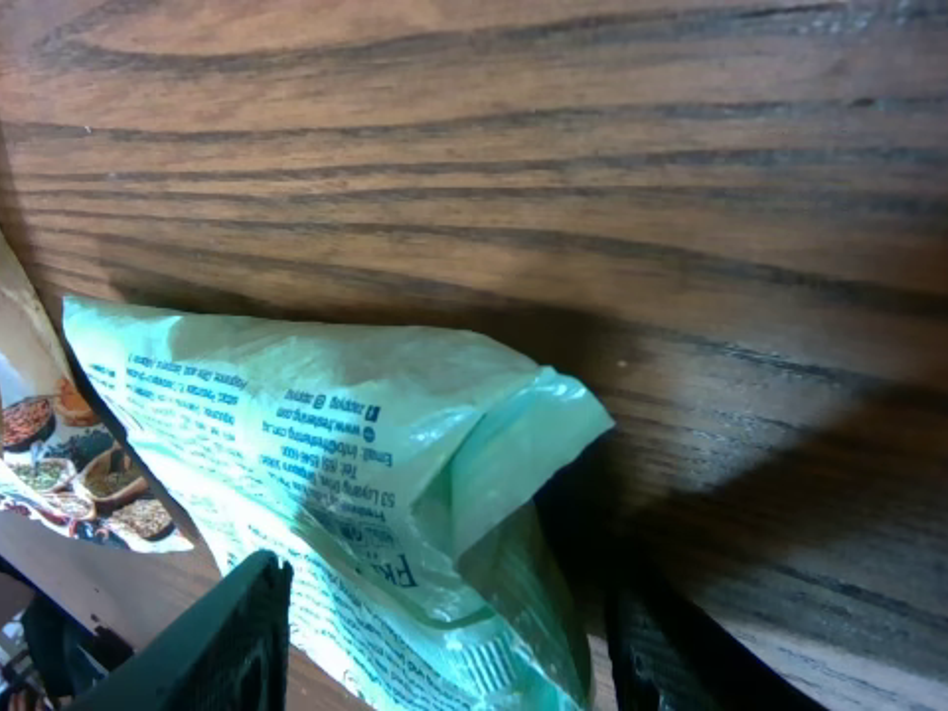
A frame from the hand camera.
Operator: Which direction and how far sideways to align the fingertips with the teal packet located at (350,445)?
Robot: 0.6 inches to the left
